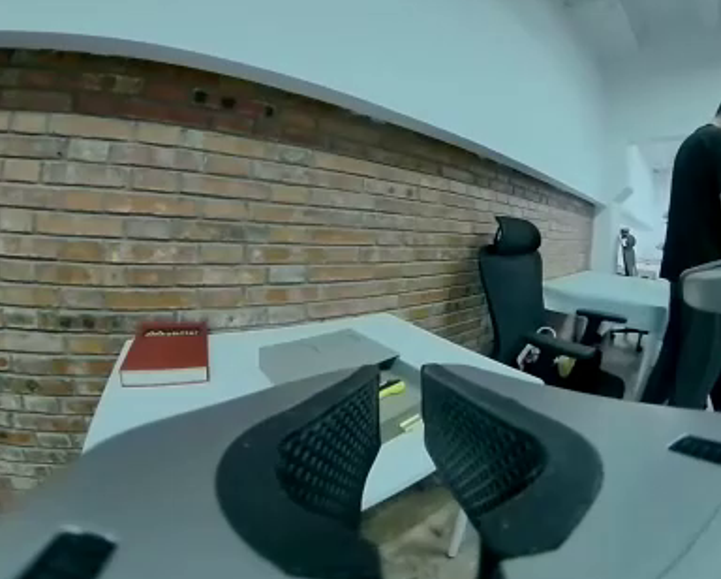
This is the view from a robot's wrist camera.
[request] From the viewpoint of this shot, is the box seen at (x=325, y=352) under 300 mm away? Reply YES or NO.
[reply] NO
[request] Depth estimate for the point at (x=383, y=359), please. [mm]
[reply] 571
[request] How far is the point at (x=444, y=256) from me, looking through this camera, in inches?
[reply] 43.7
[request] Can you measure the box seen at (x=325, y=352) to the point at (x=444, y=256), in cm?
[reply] 70.7
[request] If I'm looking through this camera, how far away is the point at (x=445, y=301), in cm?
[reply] 116.8
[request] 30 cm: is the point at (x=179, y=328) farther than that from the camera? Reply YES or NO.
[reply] YES
